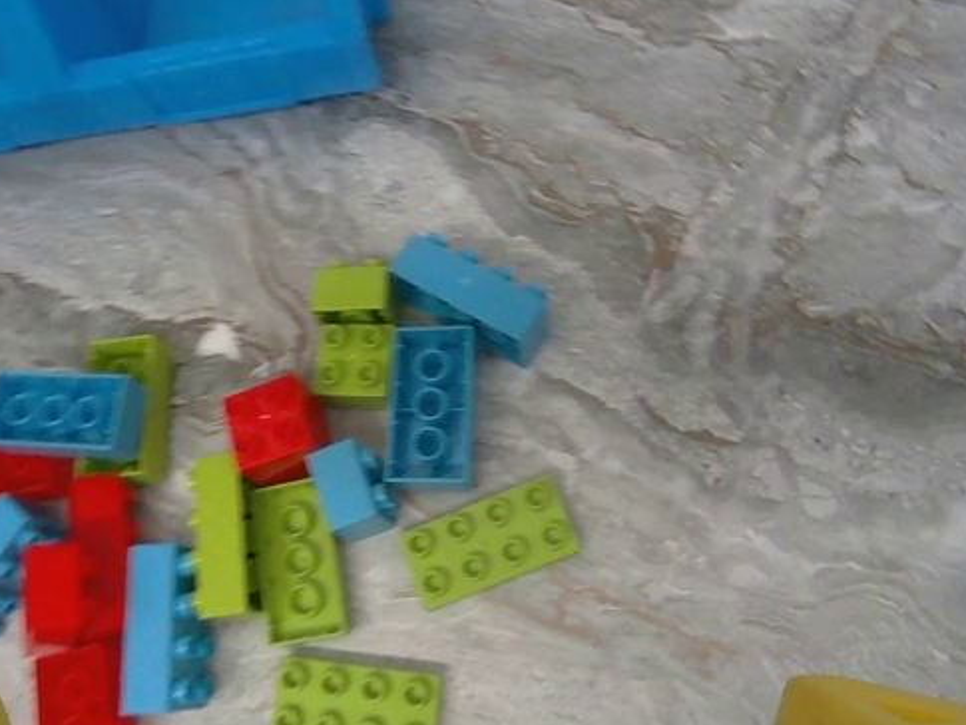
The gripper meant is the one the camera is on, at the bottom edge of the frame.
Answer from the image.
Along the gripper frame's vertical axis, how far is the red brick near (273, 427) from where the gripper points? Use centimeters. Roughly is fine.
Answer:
In gripper coordinates, the vertical correction needed to align with the red brick near (273, 427) is 6 centimetres down.
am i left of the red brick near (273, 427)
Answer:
No.
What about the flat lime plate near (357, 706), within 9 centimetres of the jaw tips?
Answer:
No.
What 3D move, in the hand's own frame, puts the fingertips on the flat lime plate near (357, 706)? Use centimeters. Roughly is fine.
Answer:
Go 1 centimetre left, 15 centimetres down and 15 centimetres forward.
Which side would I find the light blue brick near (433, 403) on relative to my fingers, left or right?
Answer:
Confirmed: right.
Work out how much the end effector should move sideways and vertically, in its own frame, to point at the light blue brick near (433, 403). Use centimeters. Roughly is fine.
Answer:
You'd move 2 centimetres right and 5 centimetres down.
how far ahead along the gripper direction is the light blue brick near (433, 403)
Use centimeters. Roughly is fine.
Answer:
22 centimetres more.
